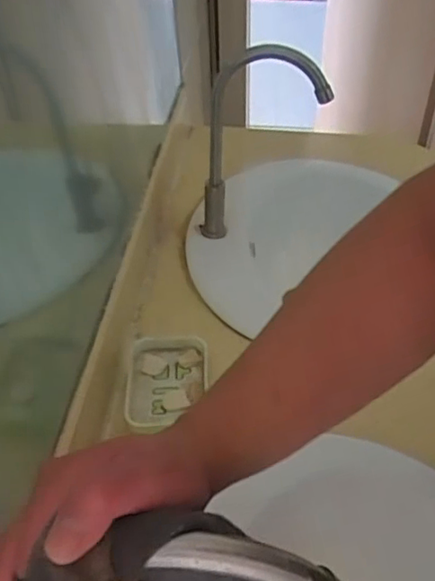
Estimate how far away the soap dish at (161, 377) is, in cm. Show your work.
Edge pixels: (158, 337), (158, 429)
Real size ≈ 11.3 cm
Size in the image = 429 - 337 = 92 px
Focal length ≈ 570 px
Depth = focal length * real size / size in the image = 570 * 11.3 / 92 = 70.0 cm
